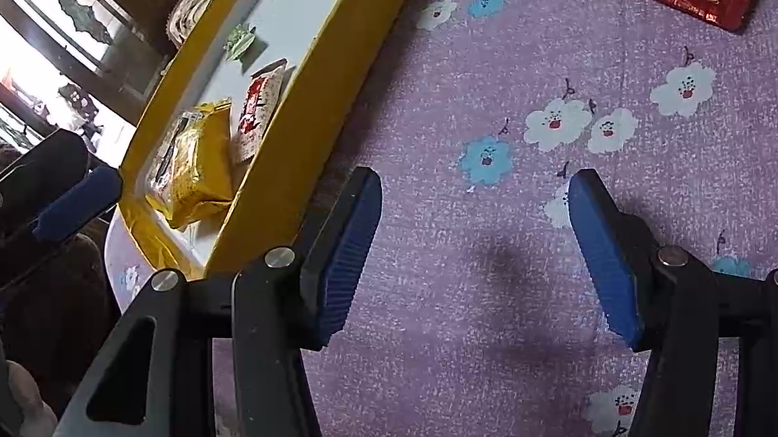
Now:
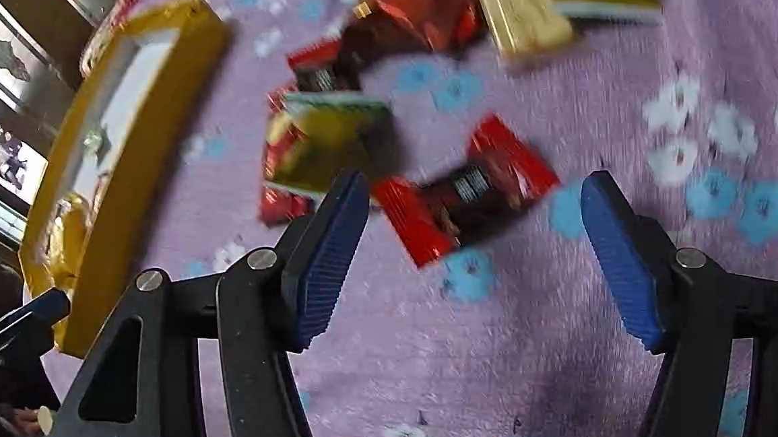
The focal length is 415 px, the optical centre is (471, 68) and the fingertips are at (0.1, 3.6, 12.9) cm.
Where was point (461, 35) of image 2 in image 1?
out of view
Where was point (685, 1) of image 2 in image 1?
out of view
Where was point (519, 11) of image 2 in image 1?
out of view
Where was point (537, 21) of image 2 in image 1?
out of view
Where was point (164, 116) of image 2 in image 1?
out of view
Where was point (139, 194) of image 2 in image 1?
[347, 74]
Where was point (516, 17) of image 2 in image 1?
out of view
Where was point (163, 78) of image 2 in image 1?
out of view
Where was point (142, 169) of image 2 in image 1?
[357, 40]
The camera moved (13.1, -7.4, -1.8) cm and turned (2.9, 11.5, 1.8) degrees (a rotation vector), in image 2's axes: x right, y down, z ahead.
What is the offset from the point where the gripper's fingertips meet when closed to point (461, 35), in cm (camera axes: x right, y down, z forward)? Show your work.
Same point in image 1: out of view, so can't triangulate
Depth by eye ≈ 20.1 cm
Right of the camera = (x − centre x) × depth / focal length = (461 − 471) × 20.1 / 415 = -0.5 cm
Down from the camera = (y − centre y) × depth / focal length = (35 − 68) × 20.1 / 415 = -1.6 cm
Offset = (right, down, depth) − fingertips = (-0.5, -1.6, 20.1) − (0.1, 3.6, 12.9) = (-0.6, -5.2, 7.2) cm
Between the fingers? no
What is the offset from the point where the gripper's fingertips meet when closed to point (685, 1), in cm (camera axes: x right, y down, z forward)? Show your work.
Same point in image 1: out of view, so can't triangulate
Depth by eye ≈ 16.4 cm
Right of the camera ≈ 9.4 cm
Down from the camera ≈ -3.0 cm
Offset = (right, down, depth) − fingertips = (9.4, -3.0, 16.4) − (0.1, 3.6, 12.9) = (9.3, -6.6, 3.5) cm
Between the fingers? no
